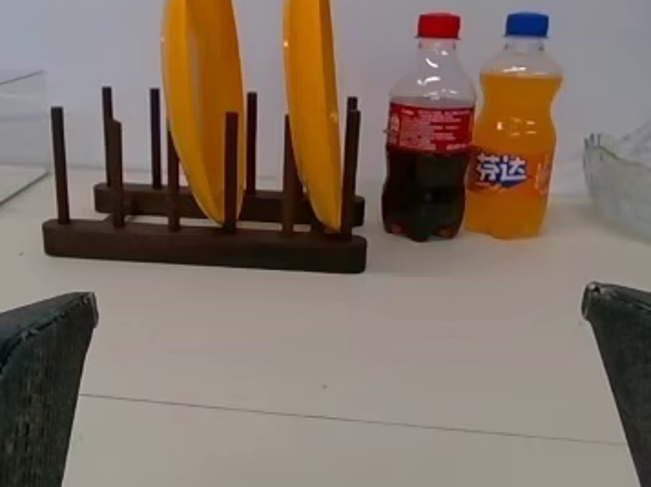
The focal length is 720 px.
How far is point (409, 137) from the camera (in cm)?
48.2
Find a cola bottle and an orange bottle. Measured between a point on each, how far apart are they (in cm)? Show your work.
Cola bottle: pixel (423, 128), depth ~ 47.7 cm
Orange bottle: pixel (509, 124), depth ~ 48.9 cm
Gap across the image ~ 6.2 cm
Depth gap = 48.9 - 47.7 = 1.2 cm
Total distance = sqrt(gap across the image**2 + depth gap**2) = sqrt(6.2**2 + 1.2**2) = 6.3 cm
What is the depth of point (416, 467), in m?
0.264
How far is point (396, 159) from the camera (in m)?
0.494
